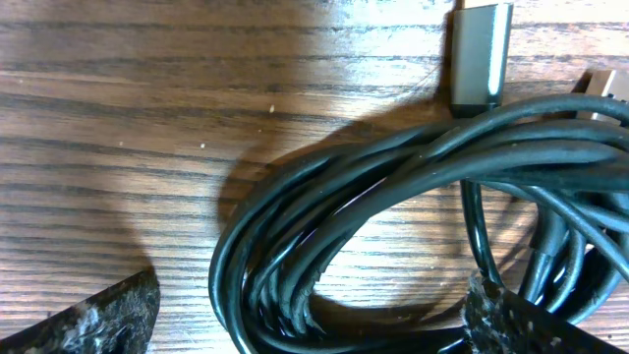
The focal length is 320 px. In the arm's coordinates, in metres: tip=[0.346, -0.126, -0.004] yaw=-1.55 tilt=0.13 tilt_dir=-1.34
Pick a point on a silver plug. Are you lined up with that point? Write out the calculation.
Silver plug: at (480, 54)
Going straight down, the gripper lands at: (312, 290)
Error right in the picture ≈ 0.036 m
Error up in the picture ≈ 0.066 m
Picture right, in the arm's axes = (cos(yaw), sin(yaw)) = (cos(-1.55), sin(-1.55)) = (0.021, -1.000)
Picture up, in the arm's axes = (-sin(yaw), cos(yaw)) = (1.000, 0.021)
Move = error right × picture right + error up × picture up = 0.036 × (0.021, -1.000) + 0.066 × (1.000, 0.021) = (0.067, -0.035) m
New position = tip + move = (0.346, -0.126) + (0.067, -0.035) = (0.413, -0.161) m
Length of the move = √(0.067² + (-0.035)²) = 0.076 m
Lined up (within 0.02 m)? 0.076 ≥ 0.02, so no
